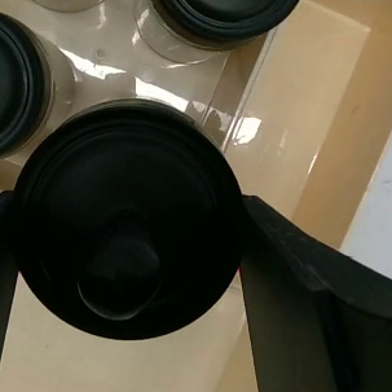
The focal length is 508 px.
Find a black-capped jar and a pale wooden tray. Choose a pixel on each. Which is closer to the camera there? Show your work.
Black-capped jar: at (116, 177), depth ≈ 12.7 cm
Pale wooden tray: at (389, 87), depth ≈ 26.1 cm
Comparison: 12.7 < 26.1
Answer: black-capped jar
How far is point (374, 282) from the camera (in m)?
0.08
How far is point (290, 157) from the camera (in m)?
0.31
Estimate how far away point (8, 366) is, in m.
0.31
